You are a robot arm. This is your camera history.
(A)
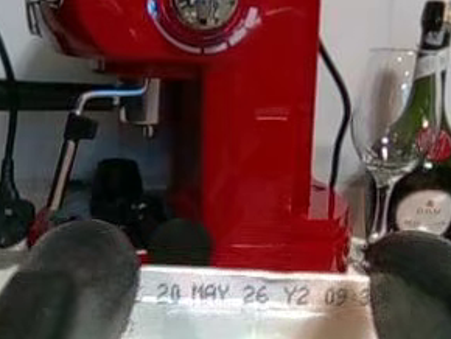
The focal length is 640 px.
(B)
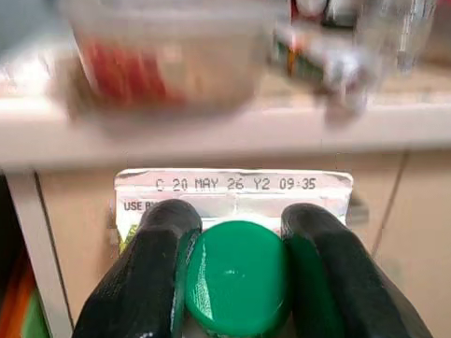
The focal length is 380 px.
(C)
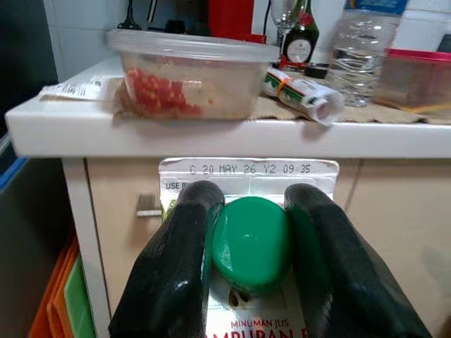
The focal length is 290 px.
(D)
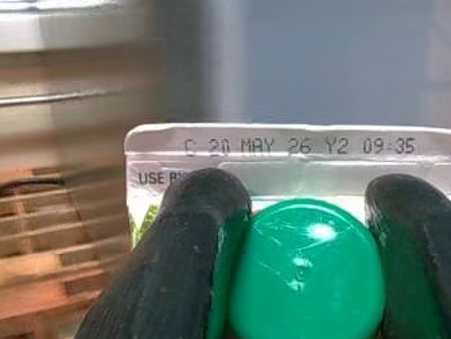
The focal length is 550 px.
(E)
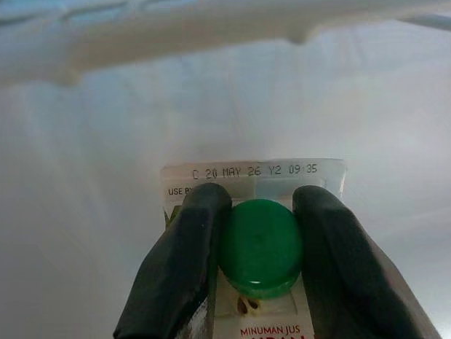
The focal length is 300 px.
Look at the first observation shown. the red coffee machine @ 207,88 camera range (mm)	450
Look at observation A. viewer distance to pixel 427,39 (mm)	591
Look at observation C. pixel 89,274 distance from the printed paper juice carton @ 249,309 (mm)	283
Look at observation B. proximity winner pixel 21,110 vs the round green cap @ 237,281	round green cap @ 237,281
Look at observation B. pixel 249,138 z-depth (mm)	254
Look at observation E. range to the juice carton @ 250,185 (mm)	106
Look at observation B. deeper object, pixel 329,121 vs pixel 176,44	pixel 329,121
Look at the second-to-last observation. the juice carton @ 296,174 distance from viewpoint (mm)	114
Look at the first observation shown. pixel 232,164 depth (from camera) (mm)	466
